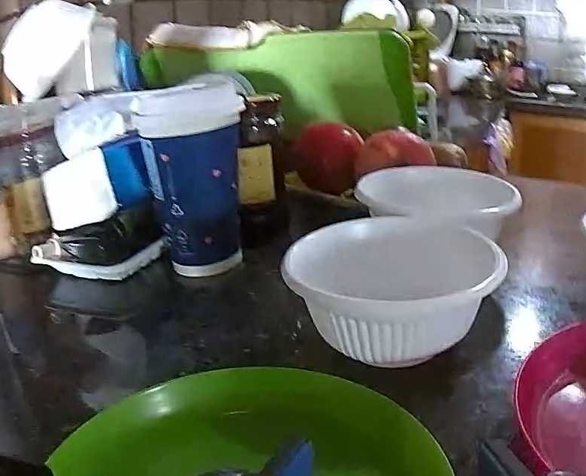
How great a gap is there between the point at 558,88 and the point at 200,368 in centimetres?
274.7

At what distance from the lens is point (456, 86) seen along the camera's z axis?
243.9 cm

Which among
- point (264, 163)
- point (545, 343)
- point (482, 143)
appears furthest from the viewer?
point (482, 143)

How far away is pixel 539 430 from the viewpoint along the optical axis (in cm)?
24.4

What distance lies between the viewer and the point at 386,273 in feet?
1.180

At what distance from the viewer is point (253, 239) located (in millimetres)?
504

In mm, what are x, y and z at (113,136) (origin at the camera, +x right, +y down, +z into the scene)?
(-169, -97, 504)

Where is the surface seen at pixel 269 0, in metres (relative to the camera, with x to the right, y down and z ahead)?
(-0.097, -0.734, 1.631)

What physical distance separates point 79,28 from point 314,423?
0.463m

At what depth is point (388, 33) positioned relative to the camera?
639 millimetres

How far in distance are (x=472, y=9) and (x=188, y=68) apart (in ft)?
8.265

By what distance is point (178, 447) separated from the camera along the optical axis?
25.6cm

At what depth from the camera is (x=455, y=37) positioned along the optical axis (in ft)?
9.083

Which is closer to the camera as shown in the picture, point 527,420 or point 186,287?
point 527,420

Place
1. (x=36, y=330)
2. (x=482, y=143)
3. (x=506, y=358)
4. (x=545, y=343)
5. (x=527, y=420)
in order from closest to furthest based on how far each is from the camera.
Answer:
(x=527, y=420)
(x=545, y=343)
(x=506, y=358)
(x=36, y=330)
(x=482, y=143)

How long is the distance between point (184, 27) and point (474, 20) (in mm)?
2401

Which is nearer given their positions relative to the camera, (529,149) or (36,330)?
(36,330)

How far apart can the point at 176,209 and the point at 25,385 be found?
0.174 m

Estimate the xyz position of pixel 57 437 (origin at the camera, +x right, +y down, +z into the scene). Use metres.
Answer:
(-0.138, 0.106, 0.285)

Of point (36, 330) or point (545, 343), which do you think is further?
point (36, 330)

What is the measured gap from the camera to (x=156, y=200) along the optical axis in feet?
1.458

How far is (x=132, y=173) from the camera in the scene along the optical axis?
0.467 m

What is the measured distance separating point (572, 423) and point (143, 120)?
356mm
